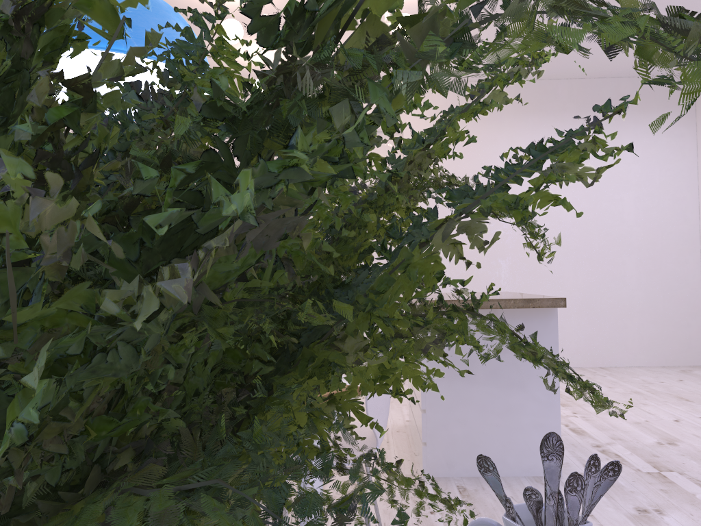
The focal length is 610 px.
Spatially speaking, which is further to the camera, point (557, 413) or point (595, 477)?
point (557, 413)

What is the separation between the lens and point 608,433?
11.8 ft

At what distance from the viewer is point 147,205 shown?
0.70 feet

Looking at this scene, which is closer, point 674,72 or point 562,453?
point 562,453

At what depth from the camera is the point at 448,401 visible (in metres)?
2.88

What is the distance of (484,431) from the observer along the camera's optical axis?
2.87 meters

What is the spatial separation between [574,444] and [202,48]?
356 centimetres

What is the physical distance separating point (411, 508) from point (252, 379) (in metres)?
2.49

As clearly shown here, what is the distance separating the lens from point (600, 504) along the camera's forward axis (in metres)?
2.50

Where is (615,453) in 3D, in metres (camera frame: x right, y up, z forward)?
(1.39, -1.00, 3.19)

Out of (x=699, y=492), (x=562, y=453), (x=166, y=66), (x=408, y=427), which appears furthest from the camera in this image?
(x=408, y=427)

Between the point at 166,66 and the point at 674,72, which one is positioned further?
the point at 674,72

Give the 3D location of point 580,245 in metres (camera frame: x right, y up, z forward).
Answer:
(2.32, 0.18, 6.14)

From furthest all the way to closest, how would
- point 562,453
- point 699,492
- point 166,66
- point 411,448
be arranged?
point 411,448 → point 699,492 → point 562,453 → point 166,66

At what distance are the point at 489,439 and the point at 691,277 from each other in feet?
14.1

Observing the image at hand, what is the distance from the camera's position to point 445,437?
9.43 ft

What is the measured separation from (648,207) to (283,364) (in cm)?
668

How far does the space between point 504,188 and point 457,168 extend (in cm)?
614

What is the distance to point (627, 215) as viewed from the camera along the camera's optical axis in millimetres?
6129

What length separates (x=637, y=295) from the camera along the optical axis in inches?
241

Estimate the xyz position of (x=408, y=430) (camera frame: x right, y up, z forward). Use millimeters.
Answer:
(358, -1036, 3757)

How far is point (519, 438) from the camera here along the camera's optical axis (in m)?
2.86

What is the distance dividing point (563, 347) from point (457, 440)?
3.64 metres
